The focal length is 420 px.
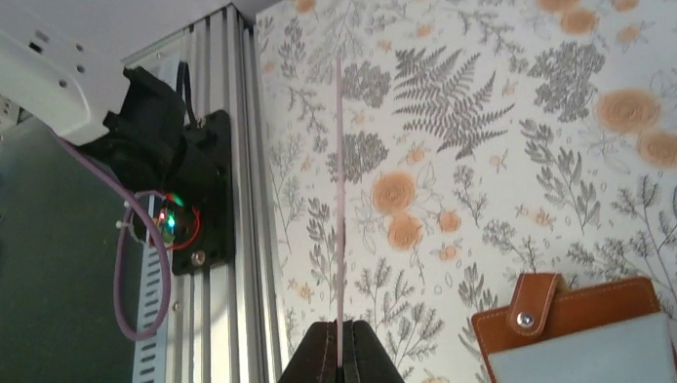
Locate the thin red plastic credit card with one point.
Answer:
(339,200)

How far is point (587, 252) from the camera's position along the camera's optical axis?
29.5 cm

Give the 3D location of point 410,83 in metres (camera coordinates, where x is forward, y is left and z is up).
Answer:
(0.426, -0.073, 0.110)

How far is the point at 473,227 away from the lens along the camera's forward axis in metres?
0.335

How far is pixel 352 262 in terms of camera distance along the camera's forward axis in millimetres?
363

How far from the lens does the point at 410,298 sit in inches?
12.98

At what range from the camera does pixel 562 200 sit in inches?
12.48

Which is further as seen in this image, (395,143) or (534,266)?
(395,143)

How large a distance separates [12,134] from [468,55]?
2.447 feet

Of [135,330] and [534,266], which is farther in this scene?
[135,330]

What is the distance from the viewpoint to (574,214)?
12.17 inches

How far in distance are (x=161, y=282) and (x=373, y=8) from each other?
39.2 centimetres

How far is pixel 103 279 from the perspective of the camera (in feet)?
1.533

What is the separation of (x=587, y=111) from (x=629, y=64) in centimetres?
5.4

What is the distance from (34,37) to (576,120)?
1.343 ft

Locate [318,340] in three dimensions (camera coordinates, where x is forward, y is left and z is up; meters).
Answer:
(0.080, 0.004, -0.028)

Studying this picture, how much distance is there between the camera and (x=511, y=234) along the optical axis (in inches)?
12.64

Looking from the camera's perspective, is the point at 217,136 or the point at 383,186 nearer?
the point at 383,186
